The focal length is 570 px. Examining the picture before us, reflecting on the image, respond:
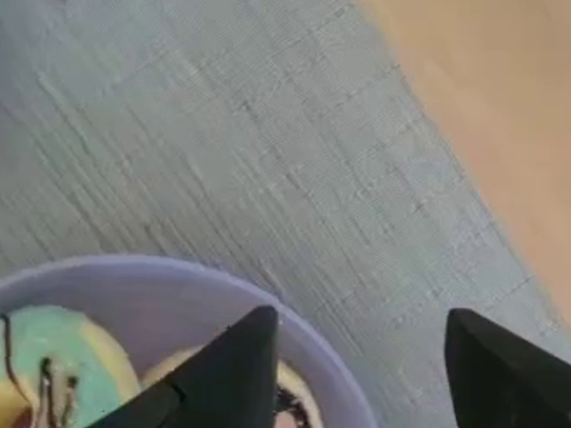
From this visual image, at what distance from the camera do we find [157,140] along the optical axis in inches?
8.88

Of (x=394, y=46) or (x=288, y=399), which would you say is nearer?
(x=288, y=399)

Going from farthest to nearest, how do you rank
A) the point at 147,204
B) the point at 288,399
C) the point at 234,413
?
the point at 147,204 → the point at 288,399 → the point at 234,413

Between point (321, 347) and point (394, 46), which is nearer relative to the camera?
point (321, 347)

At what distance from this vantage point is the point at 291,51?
232 millimetres

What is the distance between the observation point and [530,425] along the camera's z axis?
0.232 ft

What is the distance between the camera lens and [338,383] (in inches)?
8.31

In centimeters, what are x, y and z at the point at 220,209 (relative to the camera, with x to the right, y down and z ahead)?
(-2.6, -0.1, 22.7)

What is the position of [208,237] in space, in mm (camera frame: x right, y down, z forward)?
(-30, 10, 226)

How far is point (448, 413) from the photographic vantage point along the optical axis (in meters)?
0.233

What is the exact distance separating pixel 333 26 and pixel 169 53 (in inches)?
2.61

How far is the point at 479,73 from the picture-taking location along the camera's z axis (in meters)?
0.239

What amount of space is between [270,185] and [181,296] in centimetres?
5.7

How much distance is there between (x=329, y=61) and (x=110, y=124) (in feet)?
0.297

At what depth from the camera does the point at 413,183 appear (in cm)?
23.5

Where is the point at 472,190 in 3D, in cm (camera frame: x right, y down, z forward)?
(8.0, -1.0, 23.7)

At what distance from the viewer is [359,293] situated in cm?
23.1

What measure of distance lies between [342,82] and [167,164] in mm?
78

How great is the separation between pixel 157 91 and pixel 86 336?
0.322ft

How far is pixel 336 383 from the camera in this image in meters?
0.211

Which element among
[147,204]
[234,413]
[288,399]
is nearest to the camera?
[234,413]
